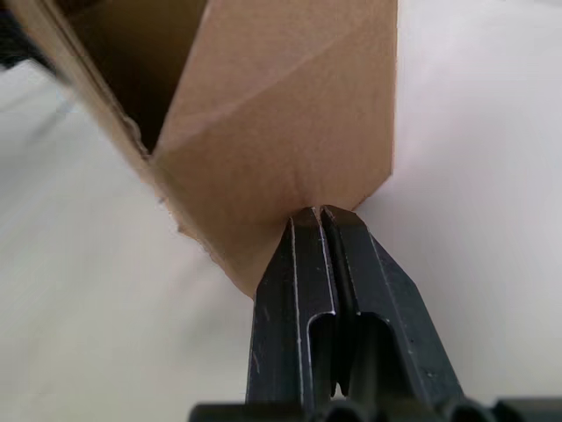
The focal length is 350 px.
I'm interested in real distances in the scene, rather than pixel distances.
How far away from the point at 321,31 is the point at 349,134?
3.1 centimetres

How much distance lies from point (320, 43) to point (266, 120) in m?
0.020

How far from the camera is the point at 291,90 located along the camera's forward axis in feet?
0.233

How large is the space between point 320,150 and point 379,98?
0.025 meters

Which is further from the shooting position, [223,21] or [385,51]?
[385,51]

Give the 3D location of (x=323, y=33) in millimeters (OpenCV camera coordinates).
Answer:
(9, -36, 71)

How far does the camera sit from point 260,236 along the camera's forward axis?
89 mm

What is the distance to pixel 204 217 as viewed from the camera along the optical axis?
0.236 feet

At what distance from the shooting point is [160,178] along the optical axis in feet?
0.201

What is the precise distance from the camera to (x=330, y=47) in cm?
7.3

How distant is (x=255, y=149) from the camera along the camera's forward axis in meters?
0.072

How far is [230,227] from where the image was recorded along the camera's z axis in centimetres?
7.9

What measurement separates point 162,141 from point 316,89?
0.036 metres

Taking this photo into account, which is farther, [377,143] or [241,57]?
[377,143]

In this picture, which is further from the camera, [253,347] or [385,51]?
[385,51]

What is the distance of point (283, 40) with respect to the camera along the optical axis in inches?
2.65

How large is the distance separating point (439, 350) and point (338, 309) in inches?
0.69

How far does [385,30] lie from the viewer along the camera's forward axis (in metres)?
0.083

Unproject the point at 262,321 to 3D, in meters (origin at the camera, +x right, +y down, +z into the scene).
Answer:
(-0.003, 0.019, 0.059)

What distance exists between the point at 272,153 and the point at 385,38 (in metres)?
0.042

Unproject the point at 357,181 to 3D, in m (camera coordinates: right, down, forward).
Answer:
(0.025, -0.009, 0.113)
